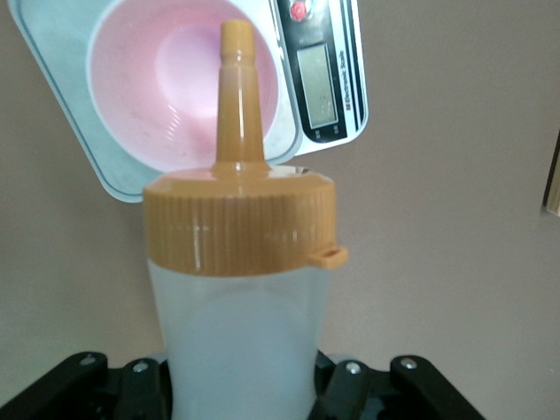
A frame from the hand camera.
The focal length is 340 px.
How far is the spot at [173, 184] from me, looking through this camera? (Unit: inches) ~3 inches
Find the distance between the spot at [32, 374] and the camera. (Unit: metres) ~0.36 metres
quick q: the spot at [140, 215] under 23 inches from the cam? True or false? true
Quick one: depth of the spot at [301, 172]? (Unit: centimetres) ~27 centimetres
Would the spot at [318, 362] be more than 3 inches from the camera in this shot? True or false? true
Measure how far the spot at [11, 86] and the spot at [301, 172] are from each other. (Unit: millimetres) ~214 millimetres
